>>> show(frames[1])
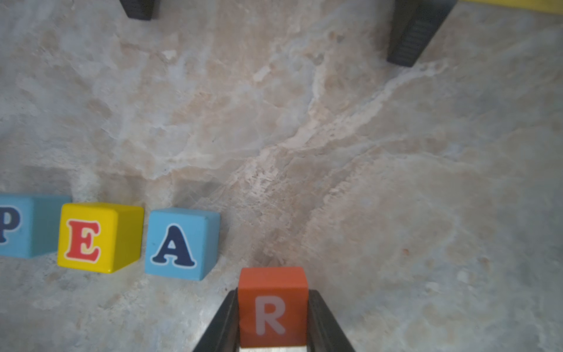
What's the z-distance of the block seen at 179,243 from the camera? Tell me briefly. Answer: Somewhere near 9.6 cm.
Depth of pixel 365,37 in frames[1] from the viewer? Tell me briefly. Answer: Roughly 10.8 cm.
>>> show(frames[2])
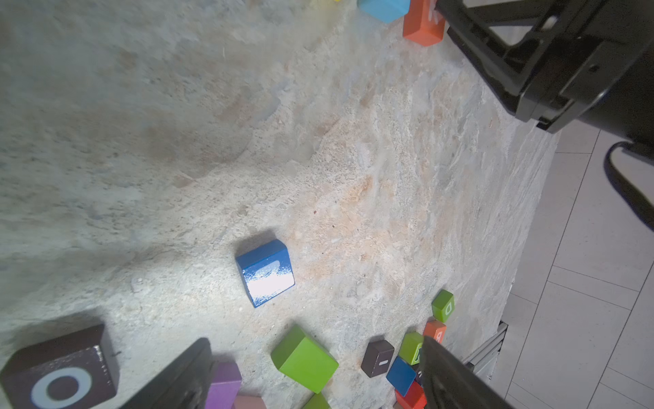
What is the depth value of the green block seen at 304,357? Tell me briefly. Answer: Roughly 17.4 cm.
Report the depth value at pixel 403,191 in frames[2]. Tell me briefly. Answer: Estimated at 21.8 cm.
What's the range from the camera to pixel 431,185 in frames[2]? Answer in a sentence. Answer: It's about 24.4 cm away.
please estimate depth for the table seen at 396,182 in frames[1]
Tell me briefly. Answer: Somewhere near 10.6 cm.
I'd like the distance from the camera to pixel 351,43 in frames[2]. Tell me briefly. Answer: Approximately 14.9 cm.
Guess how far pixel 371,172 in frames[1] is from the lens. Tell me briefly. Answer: About 10.7 cm.
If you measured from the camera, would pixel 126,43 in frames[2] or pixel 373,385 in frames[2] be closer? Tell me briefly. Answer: Pixel 126,43 in frames[2], it seems.
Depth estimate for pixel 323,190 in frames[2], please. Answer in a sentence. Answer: Its depth is about 16.4 cm.
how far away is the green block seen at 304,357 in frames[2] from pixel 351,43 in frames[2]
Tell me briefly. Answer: Close to 20.9 cm.
